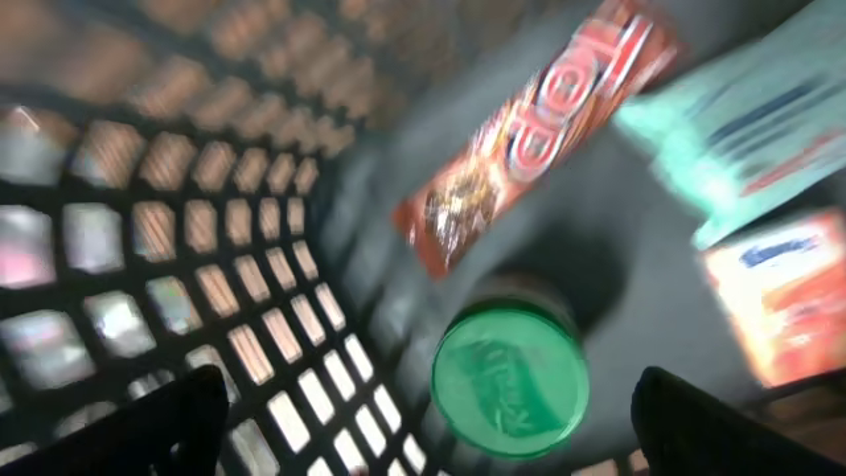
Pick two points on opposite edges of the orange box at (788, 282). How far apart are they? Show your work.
Actual size ≈ 7.1 cm
Endpoints: (769, 232), (822, 372)
Size in the image = √((822 − 769)² + (372 − 232)²) = 150 px
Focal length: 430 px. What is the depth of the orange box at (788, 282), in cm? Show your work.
Depth = focal length × actual size / size in the image = 430 × 7.1 / 150 = 20.4 cm
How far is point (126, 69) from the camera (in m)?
0.127
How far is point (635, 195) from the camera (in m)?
0.233
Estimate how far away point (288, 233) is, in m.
0.248
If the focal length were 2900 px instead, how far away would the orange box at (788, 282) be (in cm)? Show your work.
Depth = focal length × actual size / size in the image = 2900 × 7.1 / 150 = 137.3 cm
